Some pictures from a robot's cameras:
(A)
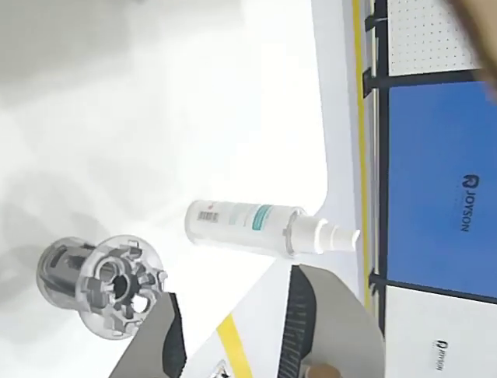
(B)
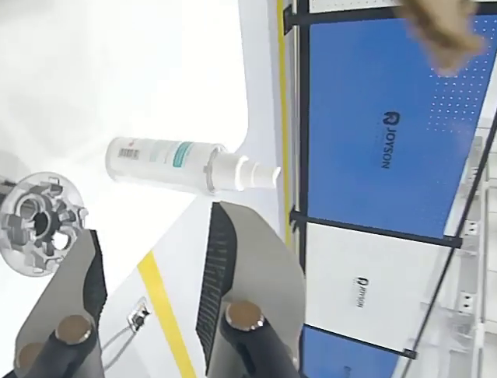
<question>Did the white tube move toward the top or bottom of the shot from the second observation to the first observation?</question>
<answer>bottom</answer>
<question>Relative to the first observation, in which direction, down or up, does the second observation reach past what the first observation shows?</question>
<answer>down</answer>
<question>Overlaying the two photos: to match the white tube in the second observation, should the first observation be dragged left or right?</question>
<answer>left</answer>
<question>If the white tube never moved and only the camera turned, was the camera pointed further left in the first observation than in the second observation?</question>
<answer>yes</answer>
